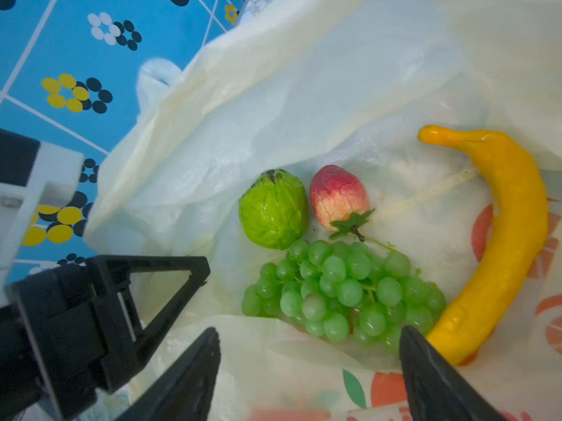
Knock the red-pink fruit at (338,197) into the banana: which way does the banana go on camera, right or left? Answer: right
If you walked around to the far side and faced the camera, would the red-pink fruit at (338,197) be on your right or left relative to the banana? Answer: right
